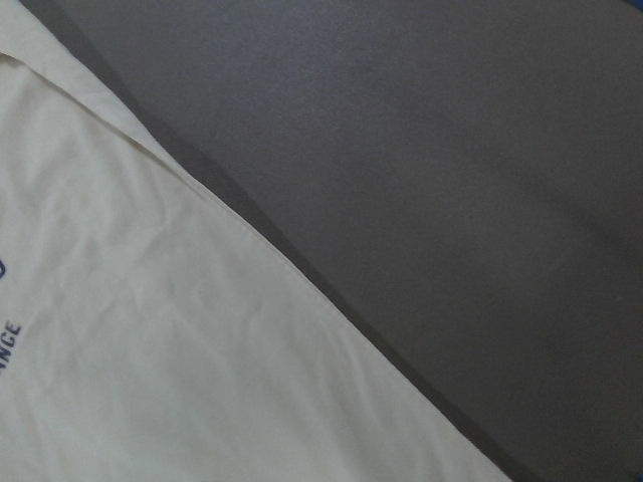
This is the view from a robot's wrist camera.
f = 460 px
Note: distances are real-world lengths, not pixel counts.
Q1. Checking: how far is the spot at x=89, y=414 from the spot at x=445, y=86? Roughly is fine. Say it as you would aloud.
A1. Two hundred twenty-five millimetres

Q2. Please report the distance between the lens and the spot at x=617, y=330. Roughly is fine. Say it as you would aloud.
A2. One hundred seventy-four millimetres

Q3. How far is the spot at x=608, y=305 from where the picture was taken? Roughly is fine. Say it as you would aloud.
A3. One hundred seventy-five millimetres

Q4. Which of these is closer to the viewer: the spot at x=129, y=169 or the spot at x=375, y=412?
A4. The spot at x=375, y=412

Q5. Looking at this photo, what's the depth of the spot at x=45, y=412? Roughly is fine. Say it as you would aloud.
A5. Two hundred thirty-one millimetres

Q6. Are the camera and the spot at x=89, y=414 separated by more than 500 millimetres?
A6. No

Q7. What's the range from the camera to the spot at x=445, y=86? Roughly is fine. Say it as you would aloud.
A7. One hundred ninety-nine millimetres

